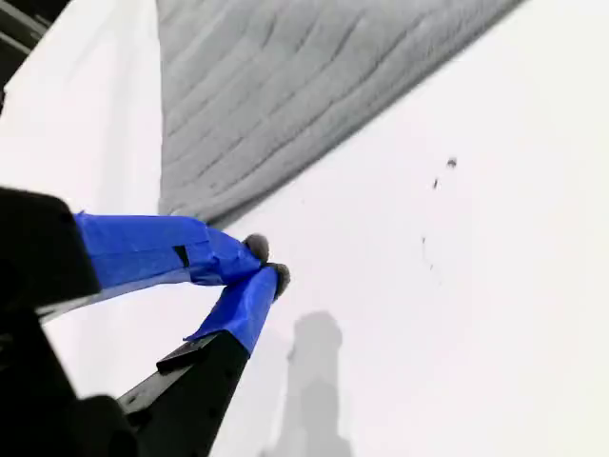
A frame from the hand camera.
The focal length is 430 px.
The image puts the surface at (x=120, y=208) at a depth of 12.4 inches.
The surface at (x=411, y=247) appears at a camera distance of 6.3 inches.
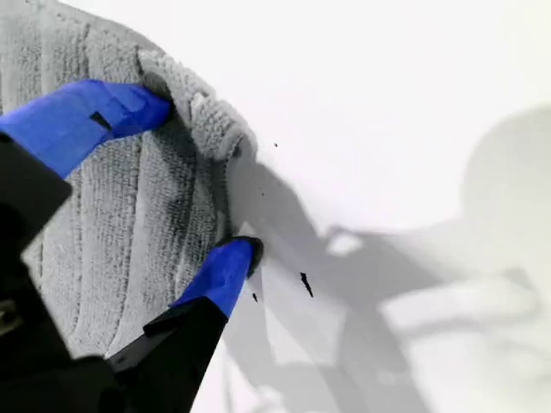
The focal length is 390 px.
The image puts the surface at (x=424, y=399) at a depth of 5.0 inches.
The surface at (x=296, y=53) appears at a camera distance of 4.3 inches.
